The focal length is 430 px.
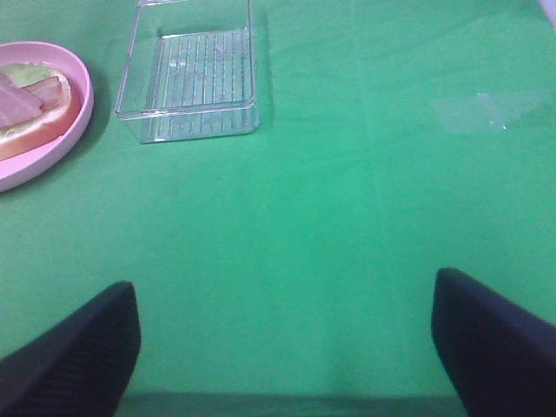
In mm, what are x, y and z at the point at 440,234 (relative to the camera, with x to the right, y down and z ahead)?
(134, 35, 360)

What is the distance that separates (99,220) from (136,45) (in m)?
0.24

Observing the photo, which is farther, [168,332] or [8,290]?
[8,290]

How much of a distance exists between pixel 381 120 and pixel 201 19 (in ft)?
0.90

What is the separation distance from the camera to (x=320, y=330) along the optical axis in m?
0.33

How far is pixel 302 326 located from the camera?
0.33m

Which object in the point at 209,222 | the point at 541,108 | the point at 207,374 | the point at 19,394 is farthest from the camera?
the point at 541,108

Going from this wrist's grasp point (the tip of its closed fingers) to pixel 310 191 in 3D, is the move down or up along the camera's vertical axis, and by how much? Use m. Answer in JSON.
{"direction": "up", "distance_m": 0.032}

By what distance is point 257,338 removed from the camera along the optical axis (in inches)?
12.82

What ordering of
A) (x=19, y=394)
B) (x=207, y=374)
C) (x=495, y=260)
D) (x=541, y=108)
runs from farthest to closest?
(x=541, y=108), (x=495, y=260), (x=207, y=374), (x=19, y=394)

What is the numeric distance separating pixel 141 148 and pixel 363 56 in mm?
264

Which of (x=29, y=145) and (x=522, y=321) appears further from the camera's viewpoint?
(x=29, y=145)

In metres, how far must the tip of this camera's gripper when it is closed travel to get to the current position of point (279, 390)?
0.21

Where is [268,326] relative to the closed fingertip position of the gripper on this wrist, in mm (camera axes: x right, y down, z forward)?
(-7, 70, 209)

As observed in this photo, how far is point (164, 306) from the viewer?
34.6 cm

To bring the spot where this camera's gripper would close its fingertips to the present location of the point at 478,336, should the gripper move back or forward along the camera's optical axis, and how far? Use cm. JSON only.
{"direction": "back", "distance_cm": 2.3}

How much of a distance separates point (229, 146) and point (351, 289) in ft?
0.61

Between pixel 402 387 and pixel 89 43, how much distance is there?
0.51m

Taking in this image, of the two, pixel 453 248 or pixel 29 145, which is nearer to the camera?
pixel 453 248

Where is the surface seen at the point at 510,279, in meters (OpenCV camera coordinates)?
(0.177, 0.067, 0.335)

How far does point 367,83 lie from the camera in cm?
46.7

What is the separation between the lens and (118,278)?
36.2 centimetres

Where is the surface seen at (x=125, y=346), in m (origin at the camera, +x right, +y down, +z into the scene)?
(-0.038, 0.039, 0.110)

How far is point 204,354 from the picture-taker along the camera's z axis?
323 millimetres

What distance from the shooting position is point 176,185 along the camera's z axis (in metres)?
0.41

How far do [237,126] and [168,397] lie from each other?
0.25m

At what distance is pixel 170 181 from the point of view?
0.41 m
